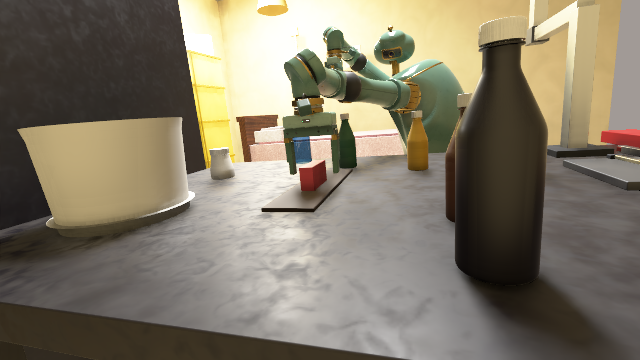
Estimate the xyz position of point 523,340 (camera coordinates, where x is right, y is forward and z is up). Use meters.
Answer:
(0.136, 0.204, -0.107)

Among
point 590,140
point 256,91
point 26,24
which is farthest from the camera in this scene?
point 256,91

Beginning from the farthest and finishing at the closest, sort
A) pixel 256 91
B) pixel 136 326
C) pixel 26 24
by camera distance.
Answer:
pixel 256 91 > pixel 26 24 > pixel 136 326

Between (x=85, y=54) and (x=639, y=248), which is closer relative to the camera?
(x=639, y=248)

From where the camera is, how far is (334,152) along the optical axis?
65.5 cm

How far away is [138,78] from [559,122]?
16.817 ft

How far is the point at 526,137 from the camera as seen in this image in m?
0.234

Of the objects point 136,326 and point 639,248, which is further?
point 639,248

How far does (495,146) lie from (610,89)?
5414mm

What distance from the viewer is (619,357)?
0.604ft

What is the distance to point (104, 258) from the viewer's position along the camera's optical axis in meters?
0.403

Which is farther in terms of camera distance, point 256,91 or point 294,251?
point 256,91

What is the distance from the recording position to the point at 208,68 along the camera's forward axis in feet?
11.692

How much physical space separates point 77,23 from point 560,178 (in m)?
1.273

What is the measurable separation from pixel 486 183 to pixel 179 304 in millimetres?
291

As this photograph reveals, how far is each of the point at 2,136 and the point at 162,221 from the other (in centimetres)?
51.3

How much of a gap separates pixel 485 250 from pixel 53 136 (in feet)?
1.916

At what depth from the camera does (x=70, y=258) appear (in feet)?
1.355

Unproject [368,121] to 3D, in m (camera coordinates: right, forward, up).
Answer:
(0.794, 4.987, 0.958)

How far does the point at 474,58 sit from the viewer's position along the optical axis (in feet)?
14.350

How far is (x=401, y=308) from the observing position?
24.8 centimetres

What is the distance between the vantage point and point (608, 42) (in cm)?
392.0

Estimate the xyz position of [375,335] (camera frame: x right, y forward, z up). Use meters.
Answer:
(0.040, 0.220, -0.113)
